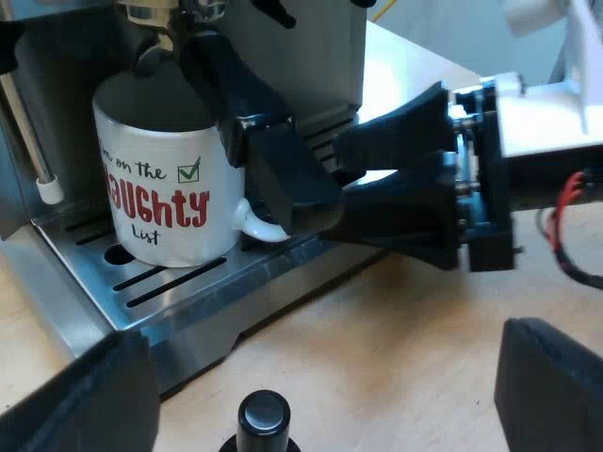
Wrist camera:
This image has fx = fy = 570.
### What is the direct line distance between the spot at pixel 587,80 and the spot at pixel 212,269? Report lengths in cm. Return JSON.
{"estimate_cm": 22.0}

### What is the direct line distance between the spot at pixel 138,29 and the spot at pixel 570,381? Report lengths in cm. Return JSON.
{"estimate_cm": 29.2}

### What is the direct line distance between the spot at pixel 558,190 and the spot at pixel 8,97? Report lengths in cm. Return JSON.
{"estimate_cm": 27.9}

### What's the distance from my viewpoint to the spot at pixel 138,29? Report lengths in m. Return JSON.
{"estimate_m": 0.312}

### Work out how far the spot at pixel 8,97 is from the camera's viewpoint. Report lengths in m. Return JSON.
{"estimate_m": 0.299}

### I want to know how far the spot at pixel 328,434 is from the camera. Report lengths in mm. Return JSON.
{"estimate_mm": 335}

